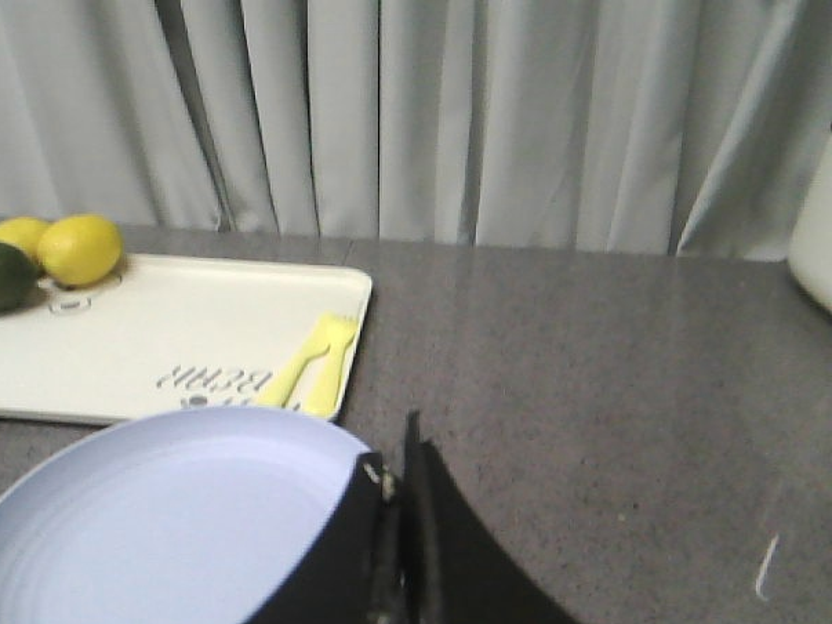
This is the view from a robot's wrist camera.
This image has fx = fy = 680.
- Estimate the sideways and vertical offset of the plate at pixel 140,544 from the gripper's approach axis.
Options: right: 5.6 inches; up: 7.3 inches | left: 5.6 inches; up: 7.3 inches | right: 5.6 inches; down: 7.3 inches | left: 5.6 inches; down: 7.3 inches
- left: 5.6 inches; down: 7.3 inches
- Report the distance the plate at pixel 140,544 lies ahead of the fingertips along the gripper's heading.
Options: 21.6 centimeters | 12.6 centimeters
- 21.6 centimeters
